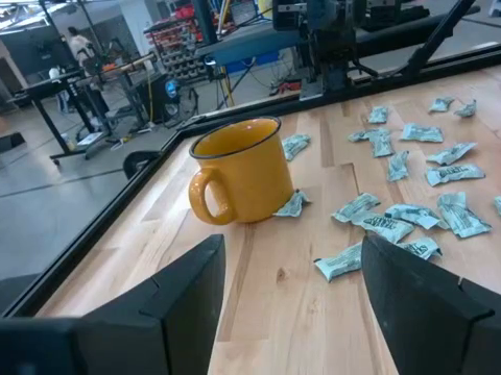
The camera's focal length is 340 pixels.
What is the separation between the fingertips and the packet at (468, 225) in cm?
About 19.1 centimetres

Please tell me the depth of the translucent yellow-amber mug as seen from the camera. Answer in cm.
About 32.6 centimetres

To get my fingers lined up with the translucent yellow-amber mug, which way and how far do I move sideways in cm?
3.7 centimetres to the left

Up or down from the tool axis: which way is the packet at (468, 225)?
Down

